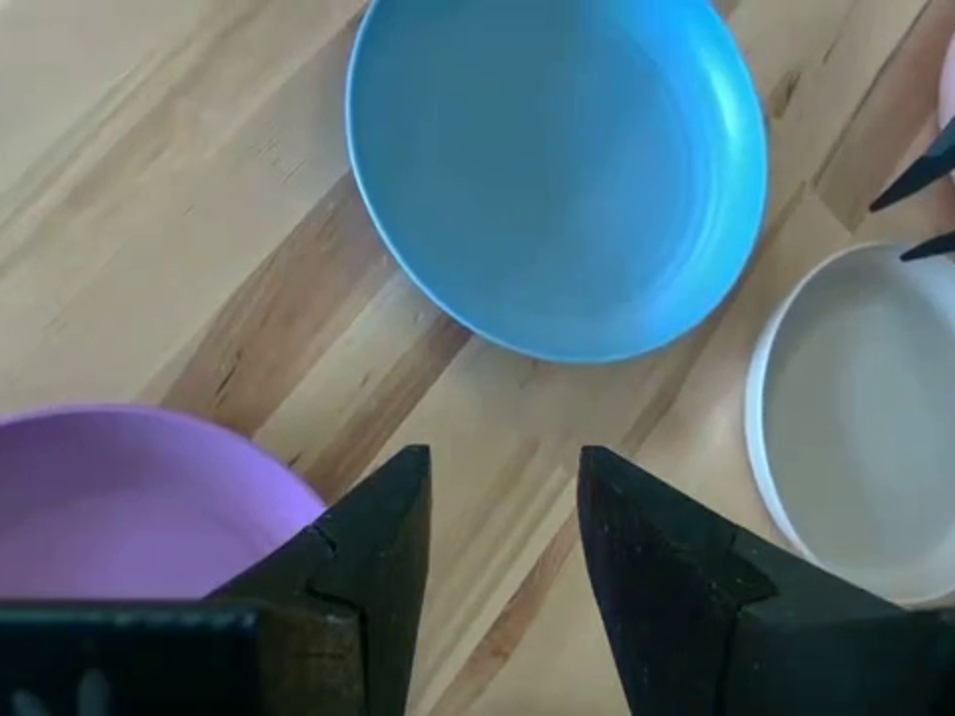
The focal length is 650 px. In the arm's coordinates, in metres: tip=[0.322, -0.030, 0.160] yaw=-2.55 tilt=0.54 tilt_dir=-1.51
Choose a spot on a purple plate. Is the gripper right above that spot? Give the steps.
Purple plate: at (76, 504)
Spot straight below the gripper: (361, 453)
Offset right in the picture ≈ -0.106 m
Offset up in the picture ≈ -0.018 m
Picture right, in the arm's axes = (cos(yaw), sin(yaw)) = (cos(-2.55), sin(-2.55)) = (-0.830, -0.558)
Picture up, in the arm's axes = (-sin(yaw), cos(yaw)) = (0.558, -0.830)
Move = offset right · picture right + offset up · picture up = -0.106 · (-0.830, -0.558) + (-0.018) · (0.558, -0.830) = (0.078, 0.074) m
Goal = tip + move = (0.322, -0.030) + (0.078, 0.074) = (0.400, 0.044) m
Distance to move = √(0.078² + 0.074²) = 0.108 m
Lined up (within 0.02 m)? 0.108 ≥ 0.02, so no
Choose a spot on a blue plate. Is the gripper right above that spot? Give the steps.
Blue plate: at (558, 146)
Spot straight below the gripper: (361, 453)
Offset right in the picture ≈ 0.088 m
Offset up in the picture ≈ 0.143 m
Picture right, in the arm's axes = (cos(yaw), sin(yaw)) = (cos(-2.55), sin(-2.55)) = (-0.830, -0.558)
Picture up, in the arm's axes = (-sin(yaw), cos(yaw)) = (0.558, -0.830)
Move = offset right · picture right + offset up · picture up = 0.088 · (-0.830, -0.558) + 0.143 · (0.558, -0.830) = (0.007, -0.168) m
Goal = tip + move = (0.322, -0.030) + (0.007, -0.168) = (0.329, -0.198) m
Distance to move = √(0.007² + (-0.168)²) = 0.168 m
Lined up (within 0.02 m)? 0.168 ≥ 0.02, so no
